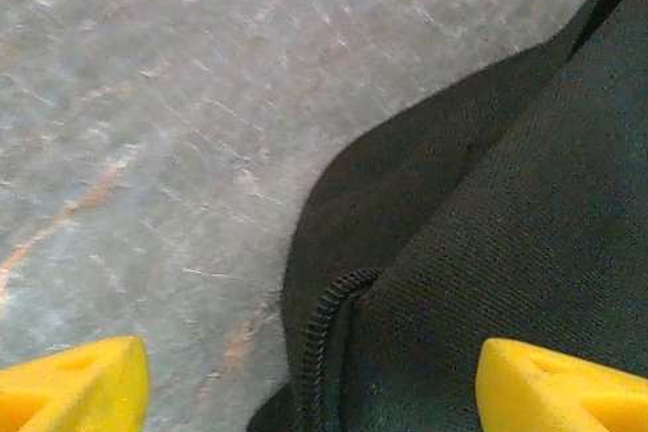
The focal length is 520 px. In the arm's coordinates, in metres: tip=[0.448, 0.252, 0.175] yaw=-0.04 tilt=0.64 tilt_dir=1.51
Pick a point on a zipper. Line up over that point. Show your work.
Zipper: pixel (317, 418)
Where the gripper would land: (313, 341)
Error right in the picture ≈ 0.001 m
Error up in the picture ≈ -0.017 m
Picture right, in the arm's axes = (cos(yaw), sin(yaw)) = (cos(-0.04), sin(-0.04)) = (0.999, -0.040)
Picture up, in the arm's axes = (-sin(yaw), cos(yaw)) = (0.040, 0.999)
Move = error right × picture right + error up × picture up = 0.001 × (0.999, -0.040) + (-0.017) × (0.040, 0.999) = (0.000, -0.017) m
New position = tip + move = (0.448, 0.252) + (0.000, -0.017) = (0.448, 0.235) m
Length of the move = √(0.000² + (-0.017)²) = 0.017 m
Lined up before moving (within 0.02 m)? 0.017 < 0.02, so yes
